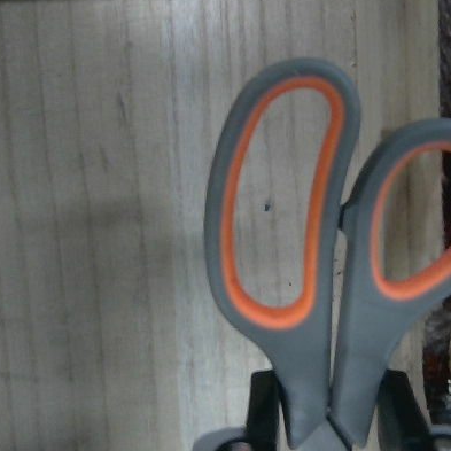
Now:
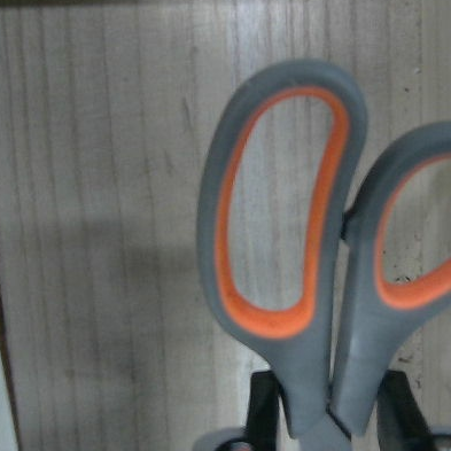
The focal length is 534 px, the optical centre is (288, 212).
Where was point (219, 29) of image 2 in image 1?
[154, 24]
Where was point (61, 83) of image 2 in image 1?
out of view
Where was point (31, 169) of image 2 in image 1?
out of view
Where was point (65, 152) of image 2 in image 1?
out of view
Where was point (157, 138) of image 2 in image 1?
[92, 133]
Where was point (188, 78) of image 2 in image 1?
[123, 73]
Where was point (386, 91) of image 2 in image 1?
hidden
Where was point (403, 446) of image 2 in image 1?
on the gripper
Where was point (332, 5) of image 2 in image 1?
out of view
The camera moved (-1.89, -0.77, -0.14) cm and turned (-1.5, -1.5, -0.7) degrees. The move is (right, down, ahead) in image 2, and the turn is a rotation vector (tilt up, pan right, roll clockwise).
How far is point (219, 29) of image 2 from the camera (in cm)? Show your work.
In image 1: (154, 24)
Lens distortion: small
Corrected for the turn = (154, 24) rotated by (1.5, 1.5, 0.7) degrees = (170, 8)
Disparity in x = 170 - 219 = -49 px
Pixels from centre = 170 - 288 = -118 px
Depth = (focal length * move right - pixels from centre * move ahead) / disparity = (534 * (-1.89) - (-118) * (-0.14)) / (-49) = (-1009.26 - 16.52) / (-49) = -1025.78 / (-49) = 20.9 cm
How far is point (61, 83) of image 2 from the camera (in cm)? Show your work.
In image 1: out of view, so can't triangulate
Depth: about 20.6 cm
